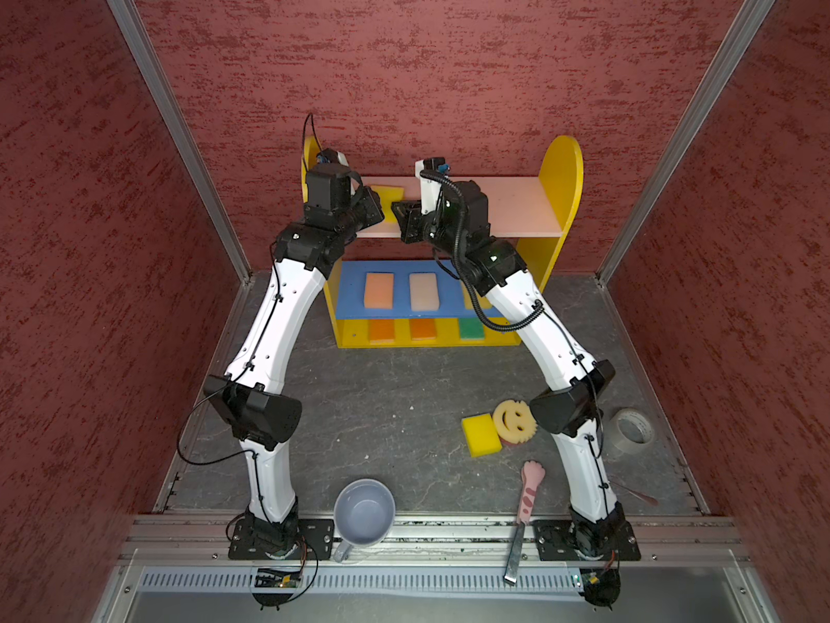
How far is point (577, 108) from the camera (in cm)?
86.8
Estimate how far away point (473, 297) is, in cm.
56.6
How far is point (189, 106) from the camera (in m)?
0.875
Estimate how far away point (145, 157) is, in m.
0.803
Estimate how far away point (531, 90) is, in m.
0.836
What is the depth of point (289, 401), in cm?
52.2
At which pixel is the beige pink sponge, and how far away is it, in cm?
(425, 295), 97.5 cm
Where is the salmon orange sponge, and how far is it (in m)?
(379, 287), 0.972 m
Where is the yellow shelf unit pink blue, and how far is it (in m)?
(373, 302), 0.947 m
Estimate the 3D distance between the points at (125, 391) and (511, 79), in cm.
102.9
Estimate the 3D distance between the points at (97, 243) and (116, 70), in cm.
34.8
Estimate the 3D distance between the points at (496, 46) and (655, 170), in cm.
53.8
